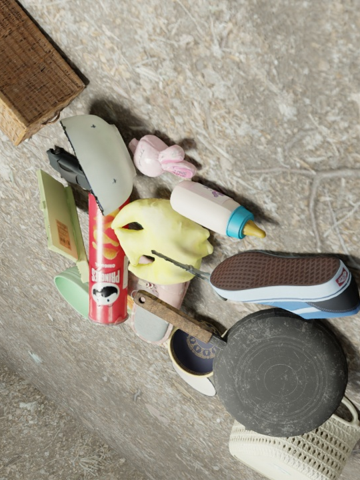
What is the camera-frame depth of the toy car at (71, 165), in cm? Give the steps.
Edges: (51, 148), (90, 191)
Real span across the view ≈ 10.2 cm
Apparent span = √((90 − 51)² + (191 − 148)²) = 58 px
Focal length ≈ 610 px
Distance = focal length × real span ÷ apparent span = 610 × 10.2 ÷ 58 = 107.3 cm
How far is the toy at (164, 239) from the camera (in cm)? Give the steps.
Edges: (115, 215), (193, 276)
Real span across the view ≈ 15.6 cm
Apparent span = √((193 − 115)² + (276 − 215)²) = 99 px
Distance = focal length × real span ÷ apparent span = 610 × 15.6 ÷ 99 = 96.1 cm
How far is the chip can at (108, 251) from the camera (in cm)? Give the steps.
Edges: (93, 194), (93, 321)
Real span across the view ≈ 21.6 cm
Apparent span = 321 − 194 = 127 px
Distance = focal length × real span ÷ apparent span = 610 × 21.6 ÷ 127 = 103.7 cm
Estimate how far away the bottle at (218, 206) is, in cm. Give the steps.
Edges: (172, 190), (265, 236)
Real span across the view ≈ 14.2 cm
Apparent span = √((265 − 172)² + (236 − 190)²) = 104 px
Distance = focal length × real span ÷ apparent span = 610 × 14.2 ÷ 104 = 83.3 cm
